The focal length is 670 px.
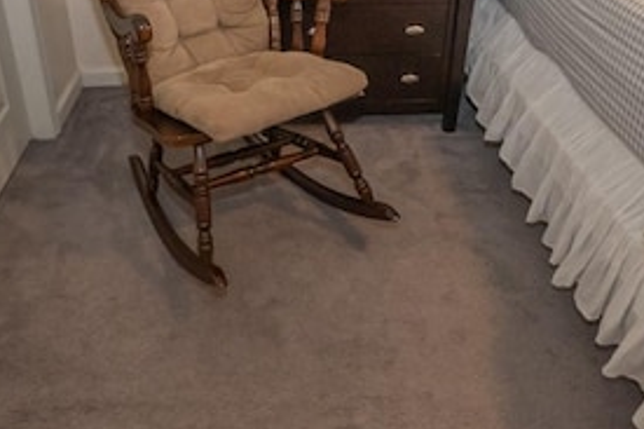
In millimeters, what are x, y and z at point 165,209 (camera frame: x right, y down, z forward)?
(-495, -22, 2068)

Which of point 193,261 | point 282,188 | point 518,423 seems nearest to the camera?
point 518,423

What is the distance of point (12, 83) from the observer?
2.23 m

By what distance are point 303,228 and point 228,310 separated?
1.27 feet

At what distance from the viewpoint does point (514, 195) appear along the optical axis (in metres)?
2.20

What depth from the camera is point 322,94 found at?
1.73 m

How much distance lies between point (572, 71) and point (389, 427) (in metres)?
1.13

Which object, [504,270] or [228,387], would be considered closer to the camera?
[228,387]

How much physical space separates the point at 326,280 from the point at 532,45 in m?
1.07

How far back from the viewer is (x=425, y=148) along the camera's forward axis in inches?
94.5

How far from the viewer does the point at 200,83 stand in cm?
181

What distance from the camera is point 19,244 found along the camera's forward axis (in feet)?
6.35

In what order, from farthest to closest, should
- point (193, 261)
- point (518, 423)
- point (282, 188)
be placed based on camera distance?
1. point (282, 188)
2. point (193, 261)
3. point (518, 423)

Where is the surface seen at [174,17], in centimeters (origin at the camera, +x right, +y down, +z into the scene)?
(-43, -58, 187)

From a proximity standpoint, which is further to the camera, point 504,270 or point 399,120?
point 399,120

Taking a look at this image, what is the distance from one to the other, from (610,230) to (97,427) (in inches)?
49.1

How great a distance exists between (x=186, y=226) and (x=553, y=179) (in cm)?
107

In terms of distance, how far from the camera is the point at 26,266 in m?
1.86

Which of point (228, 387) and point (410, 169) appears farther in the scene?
point (410, 169)

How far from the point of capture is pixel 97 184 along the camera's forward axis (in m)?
2.19

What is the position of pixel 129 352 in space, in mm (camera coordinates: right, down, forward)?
(-467, 324, 1634)

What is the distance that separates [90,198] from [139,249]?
33cm

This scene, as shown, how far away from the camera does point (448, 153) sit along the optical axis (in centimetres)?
238
